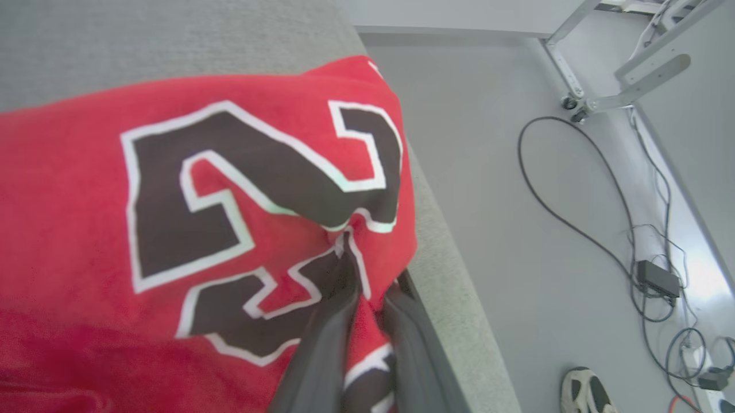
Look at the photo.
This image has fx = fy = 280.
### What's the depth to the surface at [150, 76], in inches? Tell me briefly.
The depth of the surface at [150, 76] is 6.3 in.

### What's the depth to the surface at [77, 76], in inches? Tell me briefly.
The depth of the surface at [77, 76] is 5.8 in.

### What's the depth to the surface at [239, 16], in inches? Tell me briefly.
The depth of the surface at [239, 16] is 7.9 in.

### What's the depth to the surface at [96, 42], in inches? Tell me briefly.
The depth of the surface at [96, 42] is 6.2 in.

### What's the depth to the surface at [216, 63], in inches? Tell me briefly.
The depth of the surface at [216, 63] is 7.0 in.

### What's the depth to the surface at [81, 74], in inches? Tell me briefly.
The depth of the surface at [81, 74] is 5.9 in.

